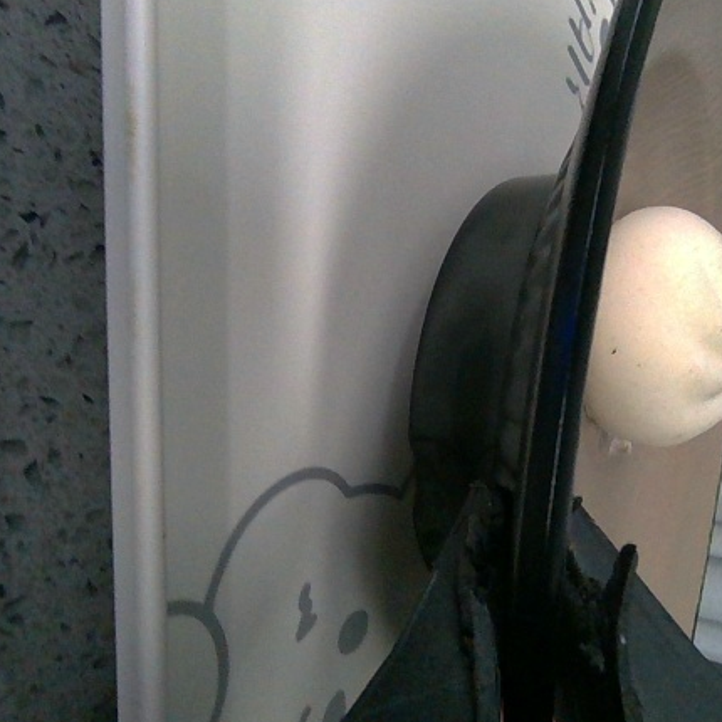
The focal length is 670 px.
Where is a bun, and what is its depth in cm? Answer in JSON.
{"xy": [674, 336], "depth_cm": 13.7}
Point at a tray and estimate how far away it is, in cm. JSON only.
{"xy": [294, 193], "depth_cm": 11.8}
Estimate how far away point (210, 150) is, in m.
0.100
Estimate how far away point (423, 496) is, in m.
0.145
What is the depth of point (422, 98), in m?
0.152
